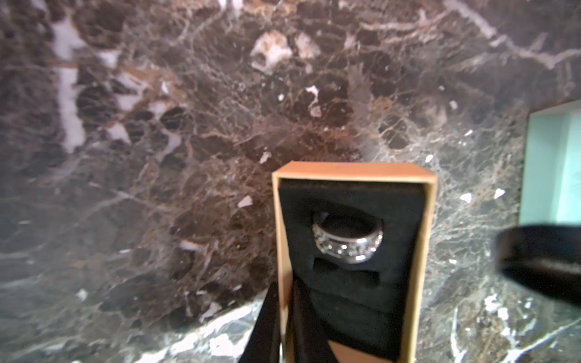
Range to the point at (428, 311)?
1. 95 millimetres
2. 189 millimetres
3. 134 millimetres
3. 134 millimetres
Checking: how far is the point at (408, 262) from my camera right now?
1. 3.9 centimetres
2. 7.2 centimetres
2. 7.2 centimetres
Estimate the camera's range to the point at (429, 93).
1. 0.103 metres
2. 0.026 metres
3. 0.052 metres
1. 0.103 metres
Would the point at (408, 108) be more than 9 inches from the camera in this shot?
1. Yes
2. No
2. No
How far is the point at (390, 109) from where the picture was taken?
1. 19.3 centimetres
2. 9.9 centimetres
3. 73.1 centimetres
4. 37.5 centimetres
2. 9.9 centimetres
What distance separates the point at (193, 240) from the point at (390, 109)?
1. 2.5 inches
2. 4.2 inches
2. 4.2 inches
